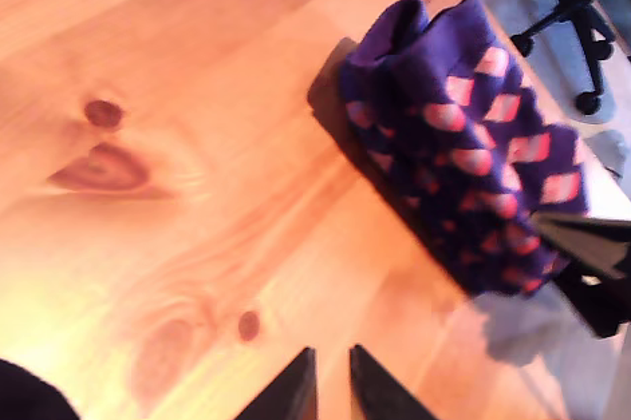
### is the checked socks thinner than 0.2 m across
Yes

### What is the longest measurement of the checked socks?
Roughly 0.173 m

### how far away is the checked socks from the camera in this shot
Roughly 0.298 m

